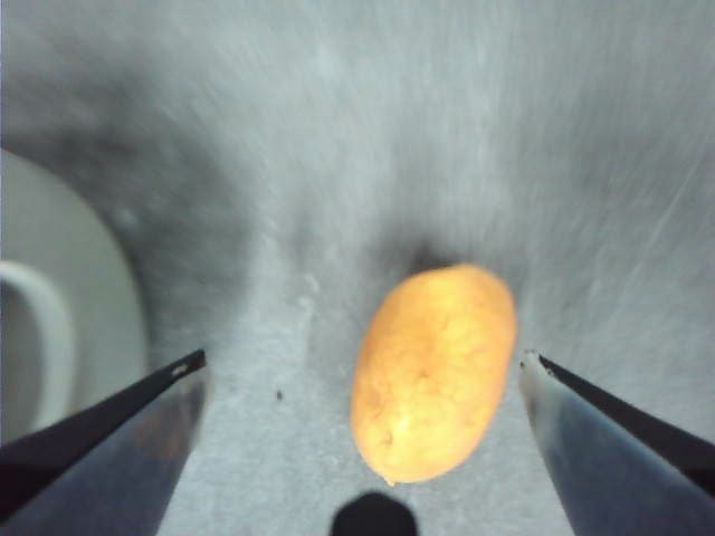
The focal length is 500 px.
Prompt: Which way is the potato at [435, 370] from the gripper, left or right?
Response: right

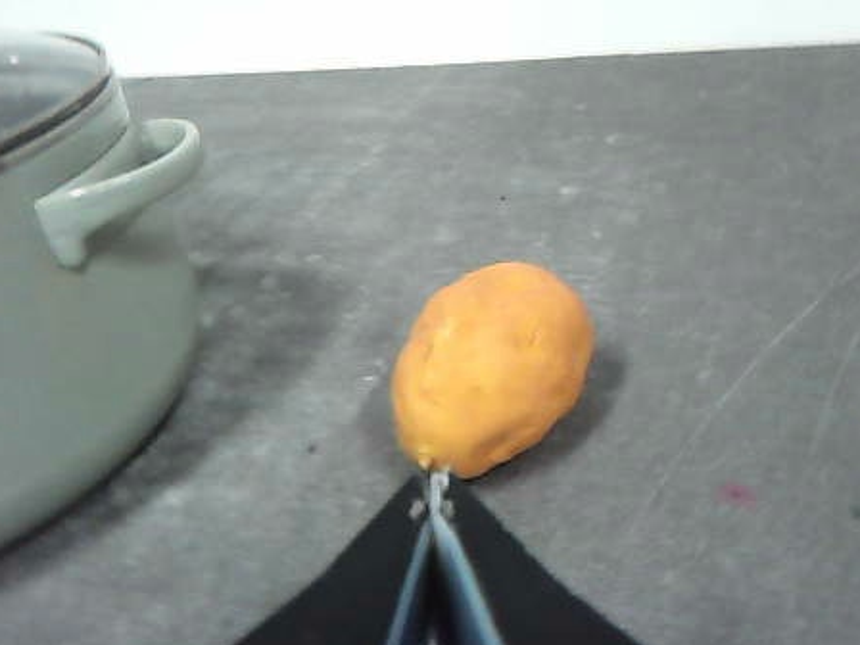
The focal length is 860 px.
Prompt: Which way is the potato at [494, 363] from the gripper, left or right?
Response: right

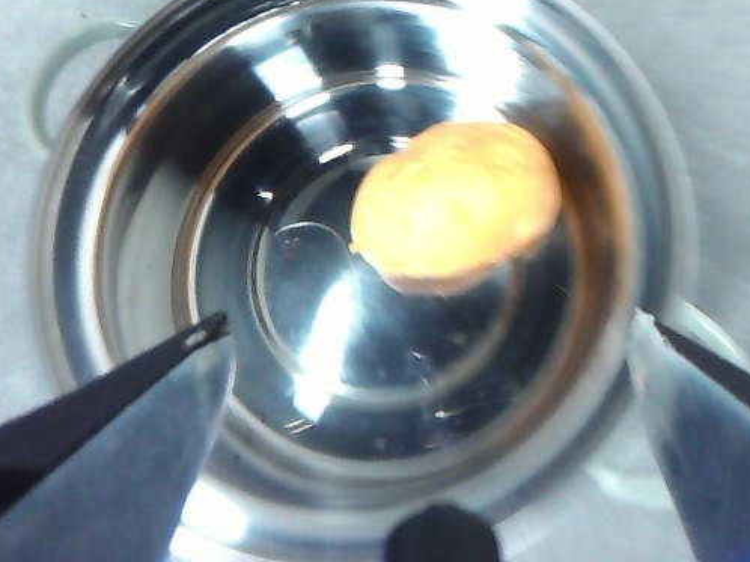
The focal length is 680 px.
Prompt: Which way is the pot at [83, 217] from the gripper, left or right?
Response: left

